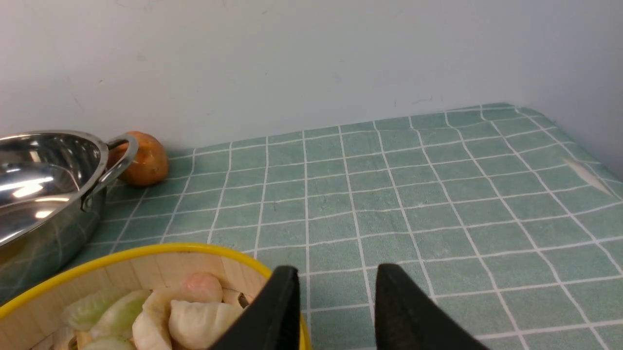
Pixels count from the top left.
The camera is separated from point (437, 278) by 13.6 in.
Taking depth into account, point (437, 278) and point (291, 143) are 11.7 in apart.
The 3D distance between point (324, 246) and point (174, 283) comes to 5.2 in.
The distance between the lens and point (324, 246) is 15.6 in.
